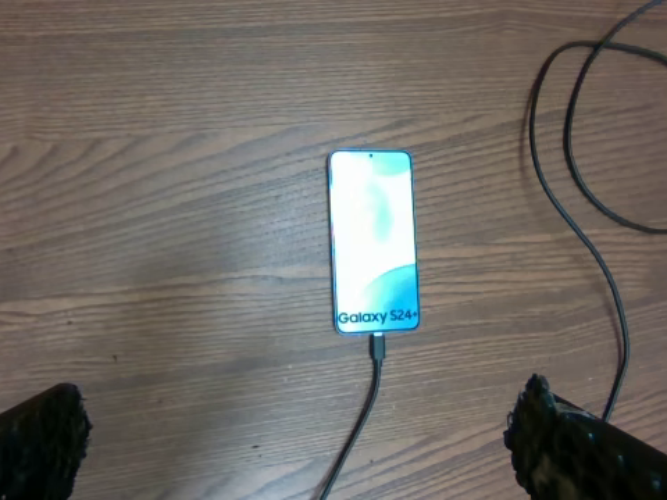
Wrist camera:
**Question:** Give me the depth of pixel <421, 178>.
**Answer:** ~0.420 m.

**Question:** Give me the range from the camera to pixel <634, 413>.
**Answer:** ~0.452 m.

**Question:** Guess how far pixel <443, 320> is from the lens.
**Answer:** ~0.415 m.

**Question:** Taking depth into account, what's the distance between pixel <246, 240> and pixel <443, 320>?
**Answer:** ~0.191 m.

